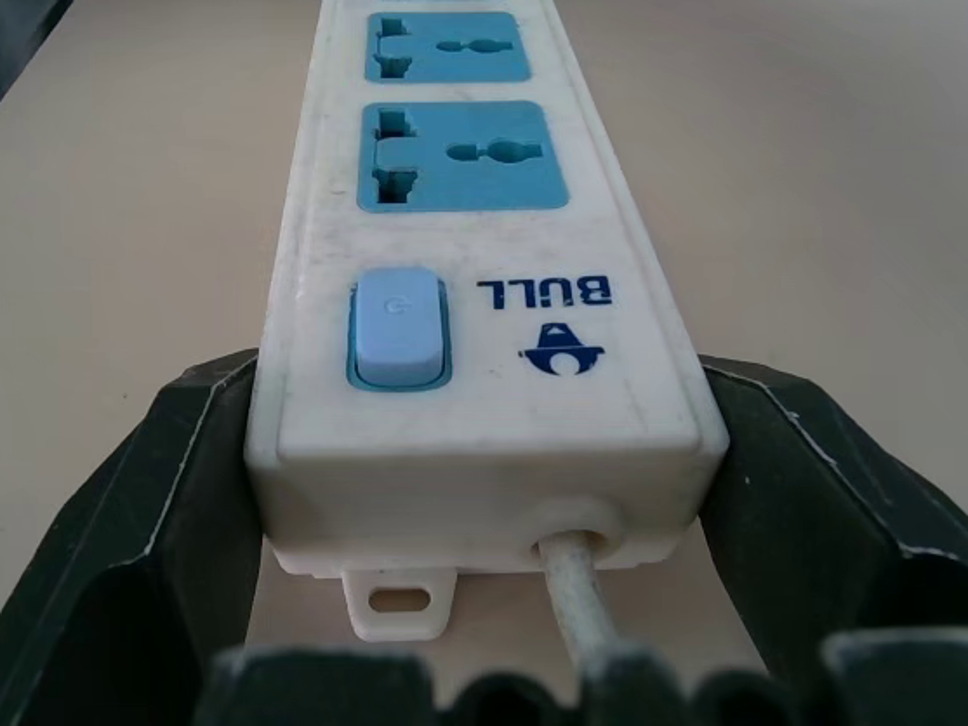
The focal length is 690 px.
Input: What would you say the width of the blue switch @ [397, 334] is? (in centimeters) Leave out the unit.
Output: 1.1
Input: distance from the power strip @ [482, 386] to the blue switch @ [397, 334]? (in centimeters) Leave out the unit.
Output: 1.2
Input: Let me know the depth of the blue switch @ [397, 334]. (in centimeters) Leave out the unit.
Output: 8.2
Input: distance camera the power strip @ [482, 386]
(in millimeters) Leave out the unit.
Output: 81
